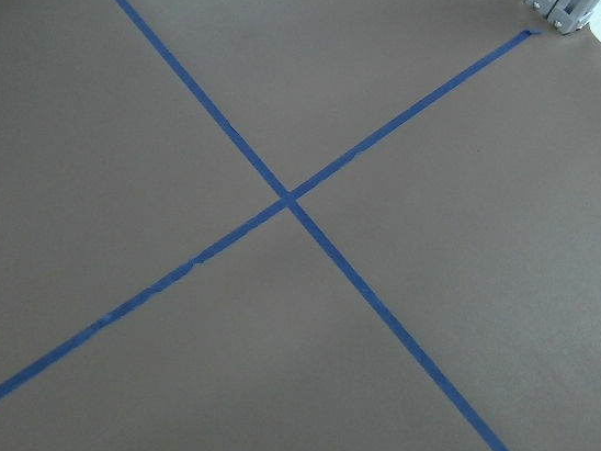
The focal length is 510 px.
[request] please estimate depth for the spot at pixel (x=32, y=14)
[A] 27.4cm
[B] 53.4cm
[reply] B
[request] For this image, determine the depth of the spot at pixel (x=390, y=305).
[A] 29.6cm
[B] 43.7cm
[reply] B
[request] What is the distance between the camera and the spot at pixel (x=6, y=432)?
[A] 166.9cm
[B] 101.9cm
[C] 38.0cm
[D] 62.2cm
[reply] C
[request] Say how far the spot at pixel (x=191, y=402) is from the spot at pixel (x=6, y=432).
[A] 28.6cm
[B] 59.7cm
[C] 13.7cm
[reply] C
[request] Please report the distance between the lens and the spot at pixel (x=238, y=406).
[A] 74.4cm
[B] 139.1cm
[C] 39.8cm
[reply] C
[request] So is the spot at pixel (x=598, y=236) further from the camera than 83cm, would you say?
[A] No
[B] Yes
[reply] A
